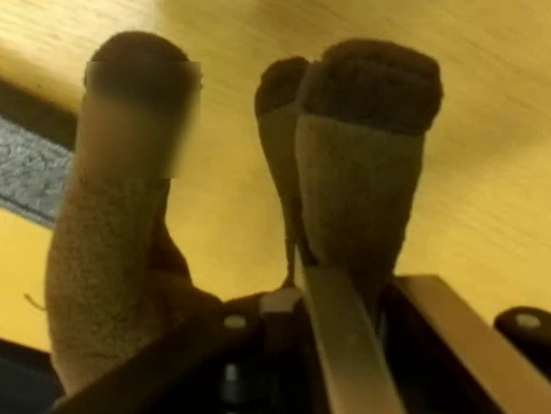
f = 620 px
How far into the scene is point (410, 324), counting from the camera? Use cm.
Close to 13.3 centimeters.
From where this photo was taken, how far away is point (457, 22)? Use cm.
27.2 centimeters from the camera.
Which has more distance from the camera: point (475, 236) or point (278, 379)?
My answer is point (475, 236).
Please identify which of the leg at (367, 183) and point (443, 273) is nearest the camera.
The leg at (367, 183) is nearer.
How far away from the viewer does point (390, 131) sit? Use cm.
I'd estimate 12.5 centimeters.
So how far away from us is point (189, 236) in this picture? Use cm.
I'd say 34.4 centimeters.
